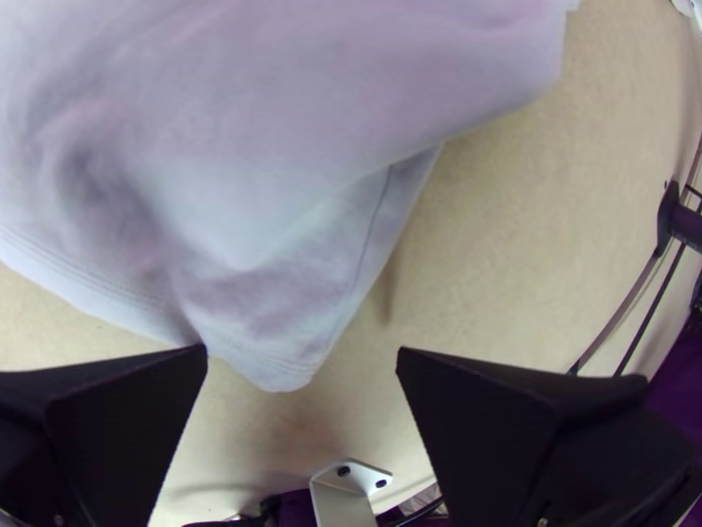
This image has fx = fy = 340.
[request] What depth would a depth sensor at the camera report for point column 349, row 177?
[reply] 94 mm
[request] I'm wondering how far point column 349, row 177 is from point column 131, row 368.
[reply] 75 mm
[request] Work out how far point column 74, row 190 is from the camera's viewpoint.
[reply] 72 mm
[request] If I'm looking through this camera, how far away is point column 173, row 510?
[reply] 153 mm
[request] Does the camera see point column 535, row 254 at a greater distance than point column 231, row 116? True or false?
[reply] true
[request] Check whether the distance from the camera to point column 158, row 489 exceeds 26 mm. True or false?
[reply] true
